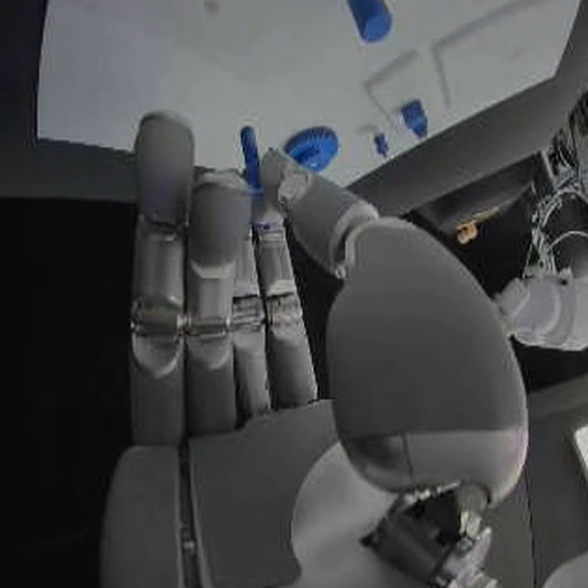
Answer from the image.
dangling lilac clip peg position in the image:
Not in view.
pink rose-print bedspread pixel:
Not in view.
d(the peg seen at (363,0), the spot at pixel (348,174)) (m):
0.276
